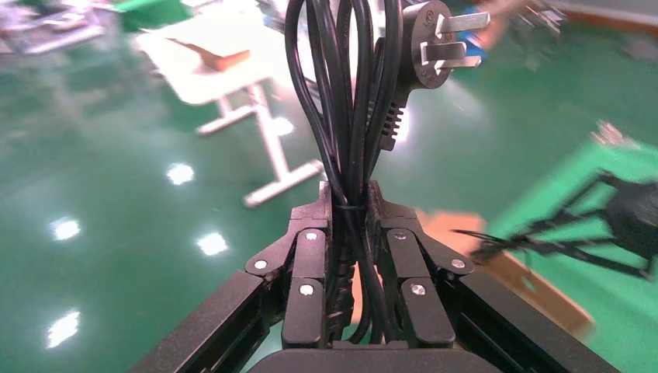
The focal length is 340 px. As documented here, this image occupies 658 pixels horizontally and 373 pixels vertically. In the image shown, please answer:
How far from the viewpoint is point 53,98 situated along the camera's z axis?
1166 millimetres

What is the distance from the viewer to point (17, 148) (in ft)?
3.215

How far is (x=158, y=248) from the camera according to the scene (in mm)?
667

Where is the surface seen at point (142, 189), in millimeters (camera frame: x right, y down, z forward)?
(-441, -2, 790)

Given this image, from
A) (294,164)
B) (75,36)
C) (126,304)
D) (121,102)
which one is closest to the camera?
(126,304)

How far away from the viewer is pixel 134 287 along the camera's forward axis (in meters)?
0.615

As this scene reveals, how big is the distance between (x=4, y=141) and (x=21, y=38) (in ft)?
3.253

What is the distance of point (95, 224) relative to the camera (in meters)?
0.734

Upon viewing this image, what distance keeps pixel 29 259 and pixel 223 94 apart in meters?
0.620

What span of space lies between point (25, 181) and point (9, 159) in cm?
15.4

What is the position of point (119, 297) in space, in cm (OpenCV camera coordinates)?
(-38.1, 19.3, 60.5)

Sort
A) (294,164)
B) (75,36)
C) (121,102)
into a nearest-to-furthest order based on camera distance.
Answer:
(294,164) → (121,102) → (75,36)

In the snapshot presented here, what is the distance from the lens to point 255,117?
0.919 metres

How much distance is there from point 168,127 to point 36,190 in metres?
0.352

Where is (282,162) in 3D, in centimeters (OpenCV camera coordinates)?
(-10.9, -6.5, 77.1)

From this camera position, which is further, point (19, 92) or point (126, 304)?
point (19, 92)

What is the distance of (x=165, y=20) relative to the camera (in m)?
1.523

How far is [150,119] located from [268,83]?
0.363 metres

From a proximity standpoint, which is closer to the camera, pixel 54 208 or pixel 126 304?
pixel 126 304

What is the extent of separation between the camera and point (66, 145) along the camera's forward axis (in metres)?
0.961

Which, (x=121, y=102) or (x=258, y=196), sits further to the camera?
(x=121, y=102)

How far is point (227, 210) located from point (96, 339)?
0.308 meters

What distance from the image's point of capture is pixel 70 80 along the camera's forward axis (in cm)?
124.1
